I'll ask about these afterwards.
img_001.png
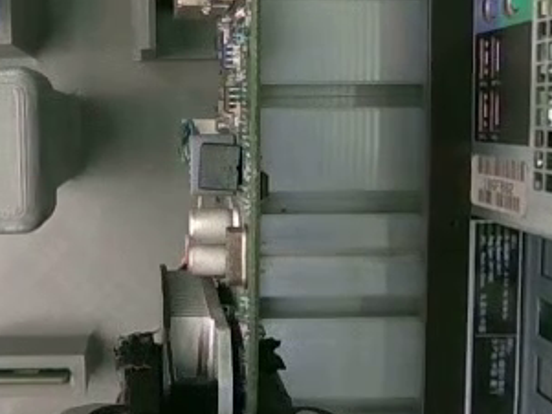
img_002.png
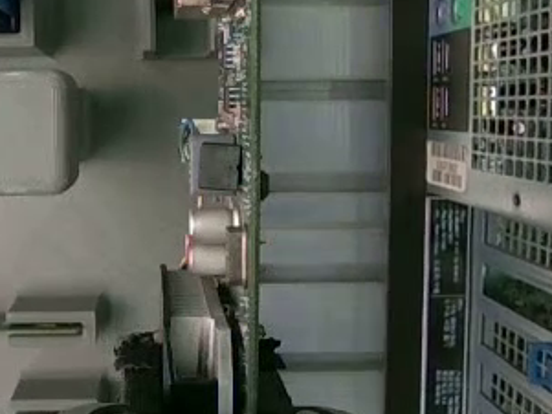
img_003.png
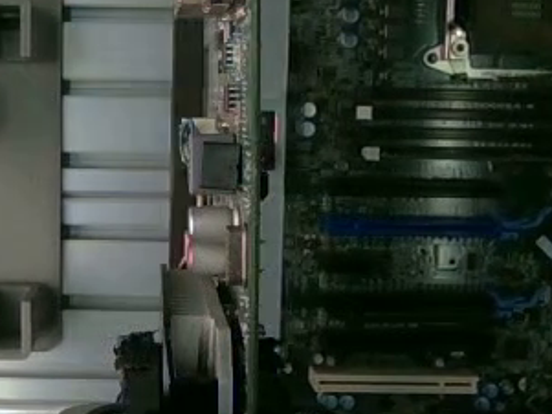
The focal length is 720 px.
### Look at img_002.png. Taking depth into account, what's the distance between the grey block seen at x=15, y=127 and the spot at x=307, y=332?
19.9 cm

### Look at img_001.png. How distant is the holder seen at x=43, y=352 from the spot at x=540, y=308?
17.0 cm

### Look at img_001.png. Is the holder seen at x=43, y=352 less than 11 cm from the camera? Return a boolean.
false

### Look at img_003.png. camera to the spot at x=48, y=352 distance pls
39.7 cm

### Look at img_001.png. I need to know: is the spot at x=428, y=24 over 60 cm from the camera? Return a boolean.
false

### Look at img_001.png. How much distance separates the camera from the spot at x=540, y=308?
26.5 cm

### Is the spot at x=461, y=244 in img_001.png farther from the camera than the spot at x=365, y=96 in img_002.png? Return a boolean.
false

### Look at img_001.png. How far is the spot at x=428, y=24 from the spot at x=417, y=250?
8.3 cm

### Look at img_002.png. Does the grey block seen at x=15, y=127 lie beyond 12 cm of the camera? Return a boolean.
true

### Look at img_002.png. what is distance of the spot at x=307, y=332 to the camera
32.7 cm

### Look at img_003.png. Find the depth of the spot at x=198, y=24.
36.9 cm

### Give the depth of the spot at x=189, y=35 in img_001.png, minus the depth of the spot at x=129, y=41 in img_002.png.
-4.1 cm

